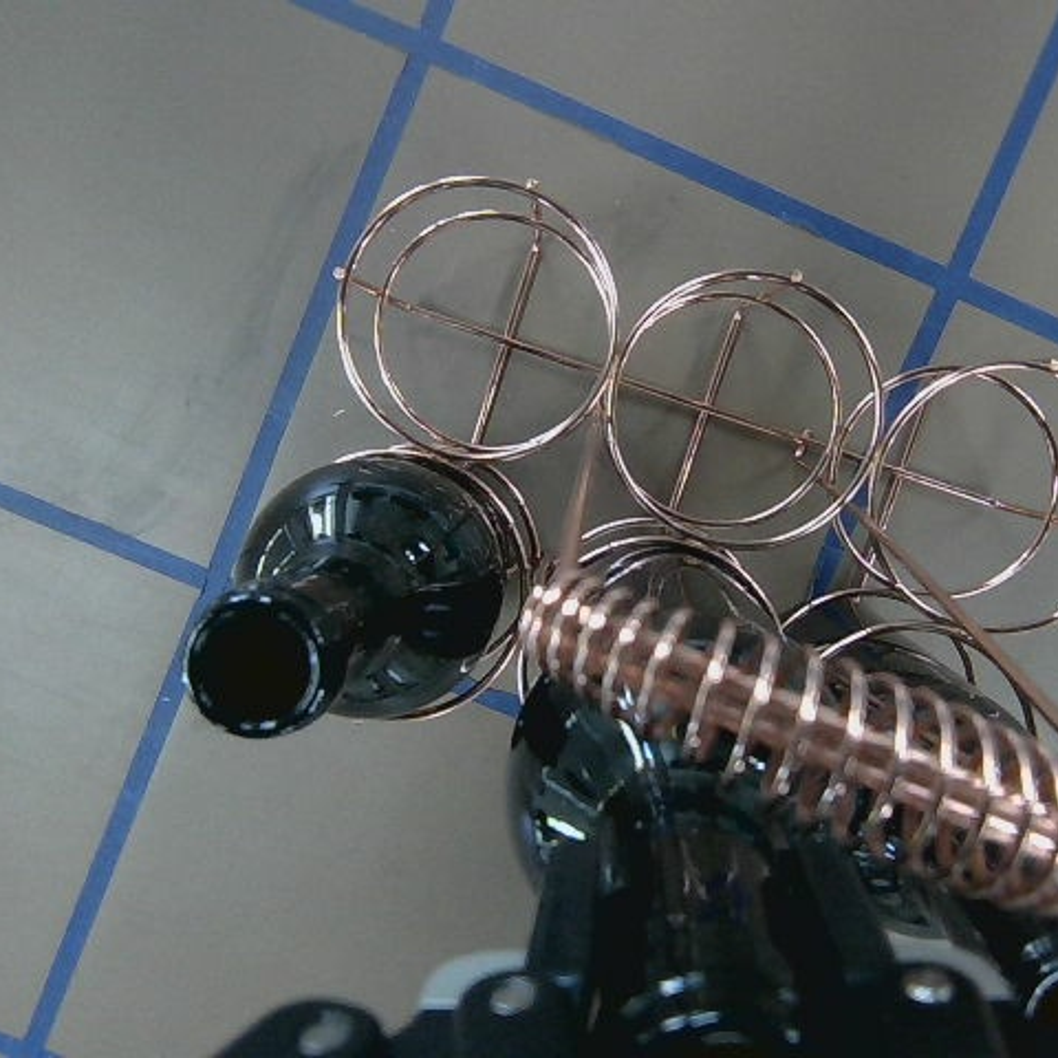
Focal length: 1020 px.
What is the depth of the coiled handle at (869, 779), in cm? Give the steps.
Physical size ≈ 2.0 cm
Opposite edges: (843, 837), (912, 687)
Size in pixels = √((912 - 843)² + (837 - 687)²) = 165 px
Distance from the camera = focal length × physical size / size in pixels = 1020 × 2.0 / 165 = 12.4 cm
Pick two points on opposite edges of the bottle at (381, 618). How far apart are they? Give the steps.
Physical size ≈ 6.8 cm
Opposite edges: (245, 543), (470, 668)
Size in pixels = √((470 - 245)² + (668 - 543)²) = 257 px
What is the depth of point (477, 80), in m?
0.412
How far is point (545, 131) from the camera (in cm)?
41.5
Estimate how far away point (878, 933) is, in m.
0.121
